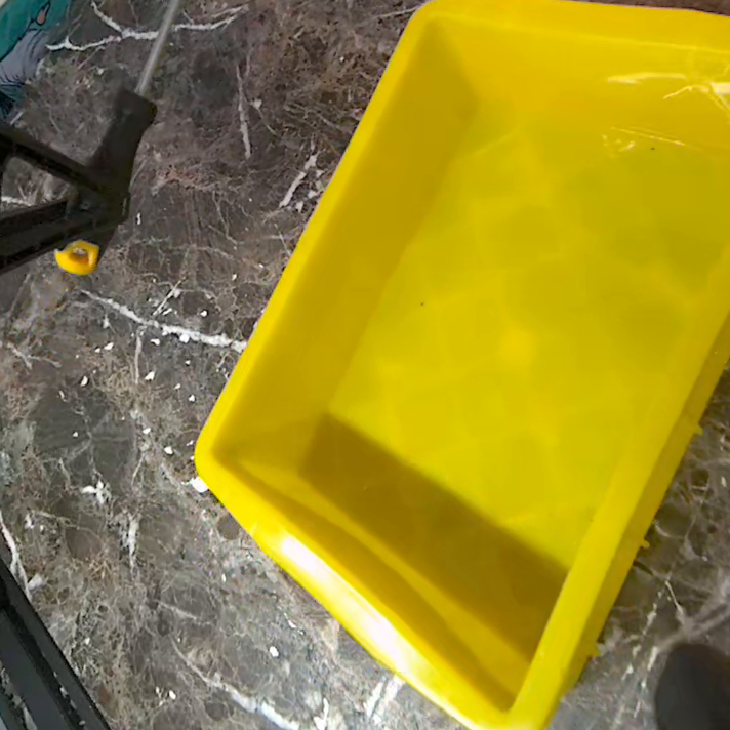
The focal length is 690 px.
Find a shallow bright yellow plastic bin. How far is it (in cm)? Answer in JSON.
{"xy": [564, 203], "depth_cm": 33.7}
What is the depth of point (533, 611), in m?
0.287
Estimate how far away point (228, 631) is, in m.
0.373
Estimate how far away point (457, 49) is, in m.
0.340
